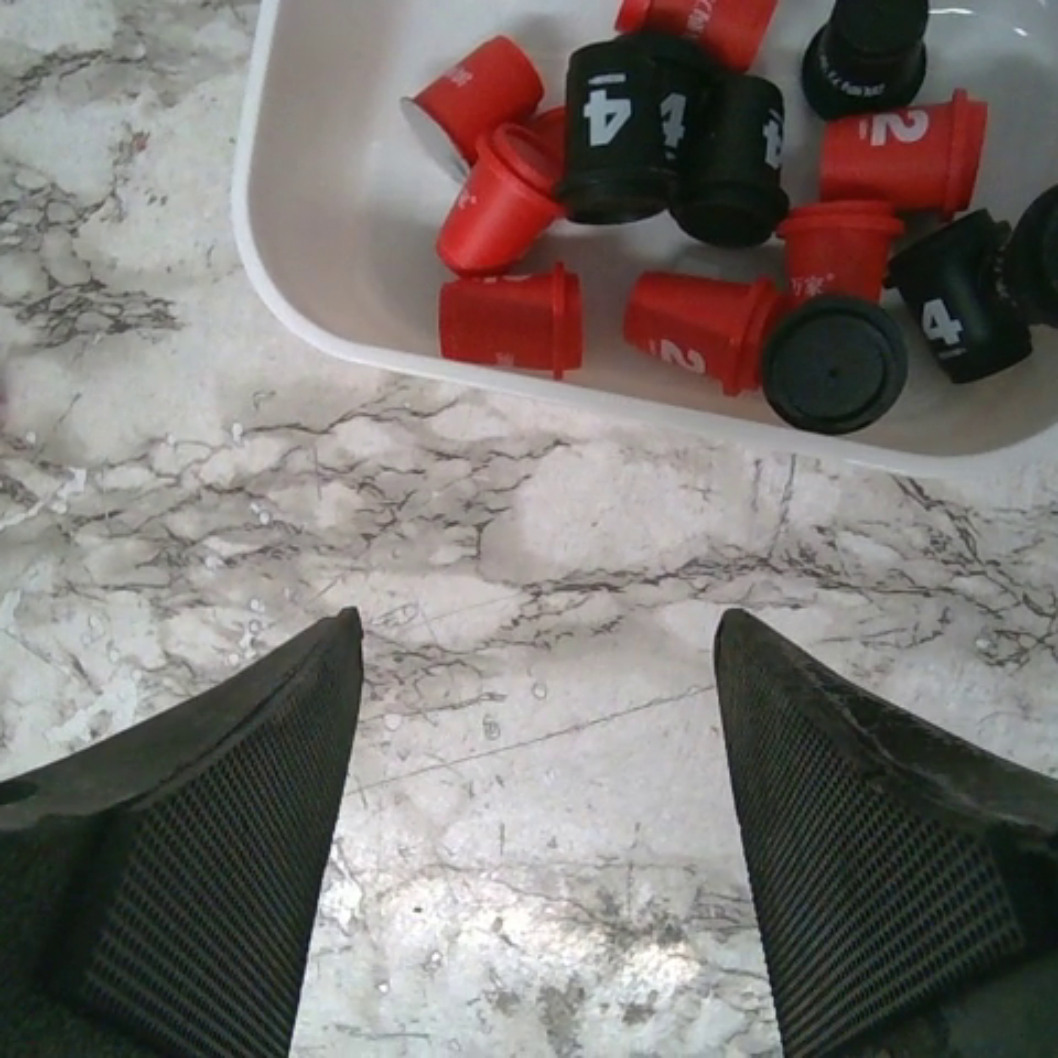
Would you mind estimating how wide the black coffee capsule at x=730, y=203 is (centimetres)? Number only.
=> 2.8
What distance separates the black coffee capsule at x=730, y=203 from the camera (centimetres)? Number only.
=> 24.9
